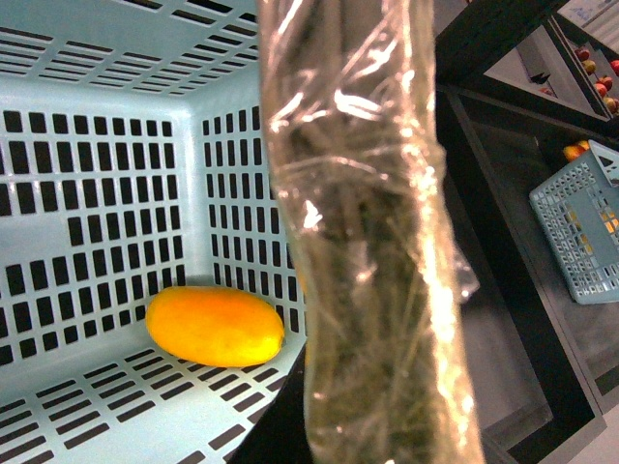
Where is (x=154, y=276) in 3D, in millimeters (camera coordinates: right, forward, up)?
(-132, 328, -34)

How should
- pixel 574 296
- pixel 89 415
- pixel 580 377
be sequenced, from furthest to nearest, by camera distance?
pixel 574 296
pixel 580 377
pixel 89 415

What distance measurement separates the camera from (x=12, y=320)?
0.263 metres

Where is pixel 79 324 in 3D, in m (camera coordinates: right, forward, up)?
(-0.176, 0.293, -0.067)

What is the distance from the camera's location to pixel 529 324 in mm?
748

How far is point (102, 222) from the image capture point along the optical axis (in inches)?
11.64

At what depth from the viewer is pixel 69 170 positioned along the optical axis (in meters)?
0.276

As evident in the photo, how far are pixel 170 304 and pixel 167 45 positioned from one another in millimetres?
179

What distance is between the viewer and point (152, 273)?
0.327 m

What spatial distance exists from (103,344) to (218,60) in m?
0.233

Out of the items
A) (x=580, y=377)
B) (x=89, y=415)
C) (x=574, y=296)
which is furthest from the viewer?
(x=574, y=296)

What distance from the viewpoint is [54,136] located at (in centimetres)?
26.7

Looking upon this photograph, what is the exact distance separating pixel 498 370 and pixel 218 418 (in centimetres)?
62.1

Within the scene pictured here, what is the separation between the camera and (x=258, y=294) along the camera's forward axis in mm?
320

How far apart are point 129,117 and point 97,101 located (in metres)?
0.024

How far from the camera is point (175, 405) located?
0.823 ft

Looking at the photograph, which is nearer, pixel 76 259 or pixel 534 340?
pixel 76 259

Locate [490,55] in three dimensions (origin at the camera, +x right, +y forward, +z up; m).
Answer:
(0.414, 0.872, 0.415)

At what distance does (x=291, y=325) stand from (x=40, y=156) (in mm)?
217

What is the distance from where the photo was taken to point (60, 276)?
0.919 feet

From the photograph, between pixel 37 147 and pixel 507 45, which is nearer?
pixel 37 147

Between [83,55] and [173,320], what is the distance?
0.182 metres

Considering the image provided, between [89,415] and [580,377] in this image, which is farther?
[580,377]
